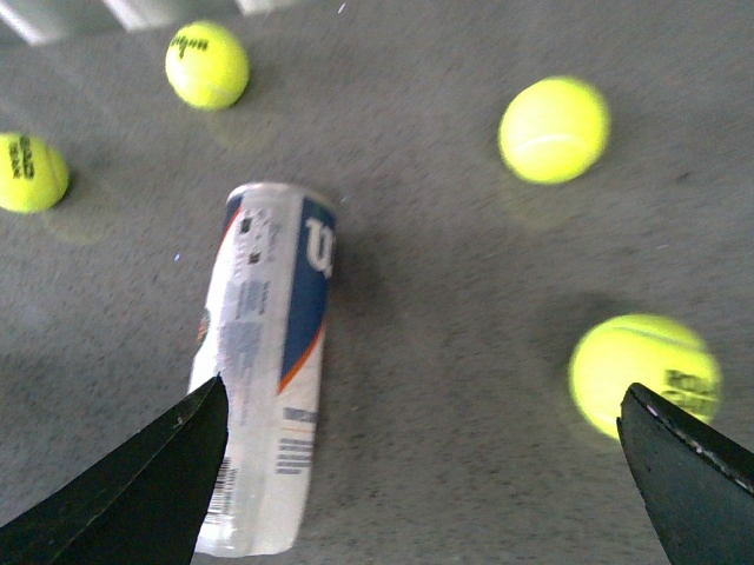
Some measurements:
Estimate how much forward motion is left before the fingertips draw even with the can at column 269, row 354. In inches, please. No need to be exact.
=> 5 inches
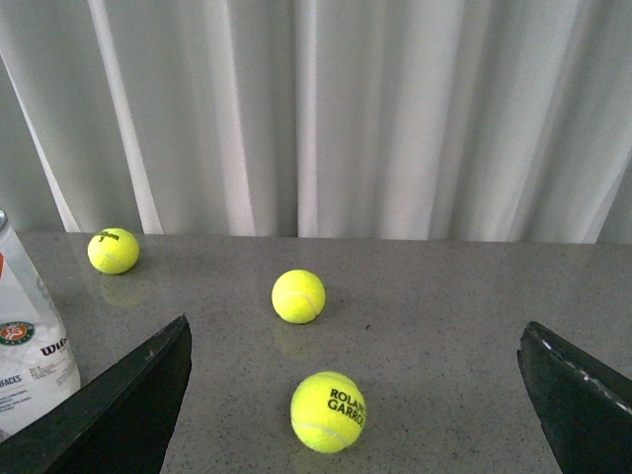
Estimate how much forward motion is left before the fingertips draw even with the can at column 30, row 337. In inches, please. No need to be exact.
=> 7 inches
